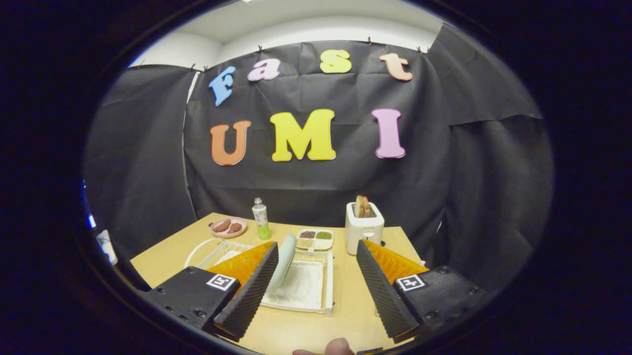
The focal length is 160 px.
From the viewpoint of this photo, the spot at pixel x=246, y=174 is 0.874 metres away.
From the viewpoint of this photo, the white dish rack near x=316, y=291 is 0.349 metres away.
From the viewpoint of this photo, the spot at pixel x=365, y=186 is 0.843 metres away.
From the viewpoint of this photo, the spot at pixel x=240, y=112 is 0.801 metres away.
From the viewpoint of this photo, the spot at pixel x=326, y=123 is 0.790 metres away.
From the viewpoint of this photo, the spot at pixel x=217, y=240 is 0.570 metres away.
